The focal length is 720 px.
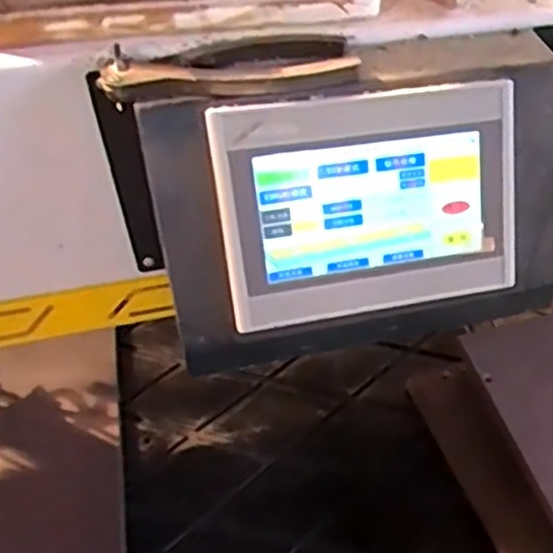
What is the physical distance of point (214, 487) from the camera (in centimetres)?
77.5

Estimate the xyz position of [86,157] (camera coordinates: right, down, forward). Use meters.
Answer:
(-0.131, -0.084, 0.532)

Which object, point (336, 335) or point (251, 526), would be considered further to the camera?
point (251, 526)

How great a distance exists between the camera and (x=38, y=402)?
0.843 metres

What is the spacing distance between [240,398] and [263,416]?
0.131 ft

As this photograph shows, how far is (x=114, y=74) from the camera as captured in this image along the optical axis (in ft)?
1.456

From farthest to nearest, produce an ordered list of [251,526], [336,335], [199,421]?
[199,421]
[251,526]
[336,335]

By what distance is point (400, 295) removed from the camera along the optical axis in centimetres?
50.2

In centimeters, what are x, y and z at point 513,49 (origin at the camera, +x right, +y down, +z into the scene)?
(16.3, -15.7, 47.5)

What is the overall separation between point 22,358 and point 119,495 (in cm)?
21.1

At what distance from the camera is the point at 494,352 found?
75.1cm

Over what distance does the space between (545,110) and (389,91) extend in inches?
4.52

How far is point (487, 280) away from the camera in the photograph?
50.7 centimetres

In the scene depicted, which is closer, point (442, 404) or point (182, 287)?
point (182, 287)

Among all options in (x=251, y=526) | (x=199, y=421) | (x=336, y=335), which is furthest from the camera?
(x=199, y=421)

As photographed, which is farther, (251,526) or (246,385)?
(246,385)

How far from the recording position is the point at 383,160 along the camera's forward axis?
471 millimetres

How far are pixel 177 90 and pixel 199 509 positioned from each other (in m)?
0.469

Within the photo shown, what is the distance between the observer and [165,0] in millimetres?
475

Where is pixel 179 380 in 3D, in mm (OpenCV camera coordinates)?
(-110, 122, 872)

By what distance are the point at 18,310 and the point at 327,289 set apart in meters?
0.258

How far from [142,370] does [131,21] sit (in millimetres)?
506

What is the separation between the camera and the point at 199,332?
1.636 ft
